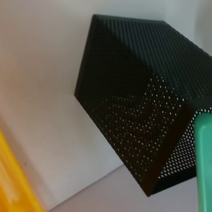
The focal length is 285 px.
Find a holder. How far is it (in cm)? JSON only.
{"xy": [142, 109], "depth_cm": 17.3}
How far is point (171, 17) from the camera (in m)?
0.247
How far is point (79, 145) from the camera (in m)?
0.287
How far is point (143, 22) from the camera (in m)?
0.222
